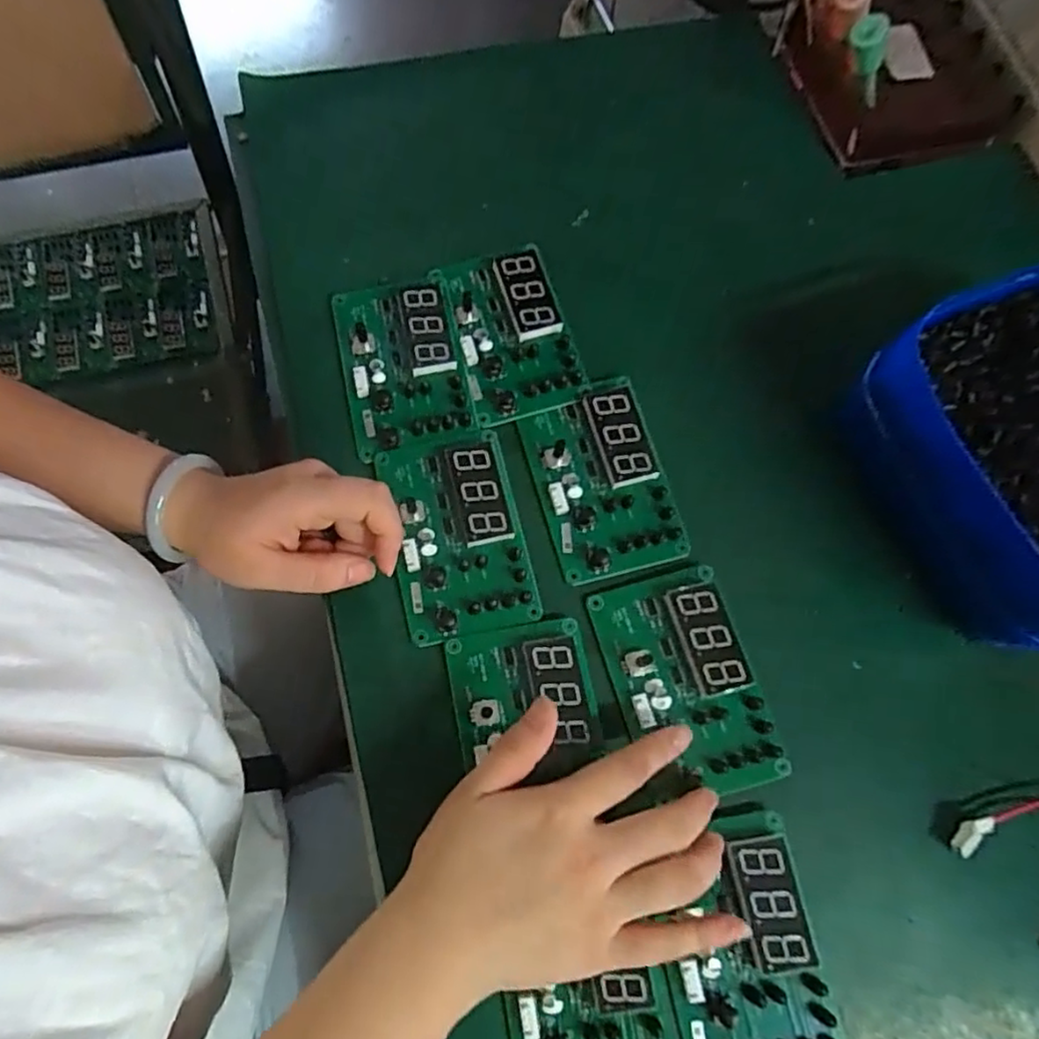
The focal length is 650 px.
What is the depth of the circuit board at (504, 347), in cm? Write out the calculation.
Edge pixels: (489, 256), (536, 412)
Actual size ≈ 10.5 cm
Size in the image = √((536 - 489)² + (412 - 256)²) = 163 px
Distance = focal length × actual size / size in the image = 650 × 10.5 / 163 = 41.9 cm
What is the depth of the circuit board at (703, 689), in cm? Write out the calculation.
Edge pixels: (644, 579), (727, 796)
Actual size ≈ 12.8 cm
Size in the image = √((727 - 644)² + (796 - 579)²) = 232 px
Distance = focal length × actual size / size in the image = 650 × 12.8 / 232 = 35.9 cm
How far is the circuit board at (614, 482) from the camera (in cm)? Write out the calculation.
Edge pixels: (585, 388), (645, 571)
Actual size ≈ 11.5 cm
Size in the image = √((645 - 585)² + (571 - 388)²) = 193 px
Distance = focal length × actual size / size in the image = 650 × 11.5 / 193 = 38.7 cm
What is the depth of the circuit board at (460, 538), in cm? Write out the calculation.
Edge pixels: (435, 441), (482, 632)
Actual size ≈ 11.5 cm
Size in the image = √((482 - 435)² + (632 - 441)²) = 197 px
Distance = focal length × actual size / size in the image = 650 × 11.5 / 197 = 37.9 cm
